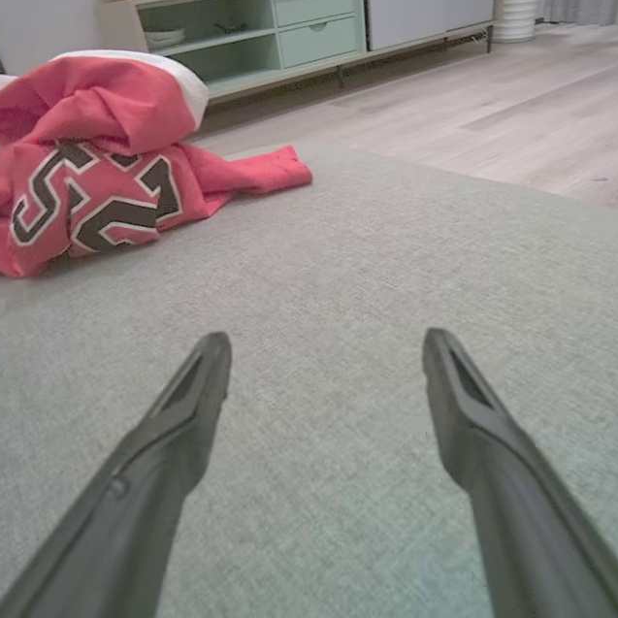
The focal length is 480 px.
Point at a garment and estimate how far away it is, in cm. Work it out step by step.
Pixel: (91, 179)
Edges: (51, 61), (105, 249)
Size in the image = √((105 - 51)² + (249 - 61)²) = 196 px
True size ≈ 11.1 cm
Distance from the camera = focal length · true size / size in the image = 480 · 11.1 / 196 = 27.2 cm
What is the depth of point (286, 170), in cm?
36.1
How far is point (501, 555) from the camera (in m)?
0.066
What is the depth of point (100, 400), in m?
0.195
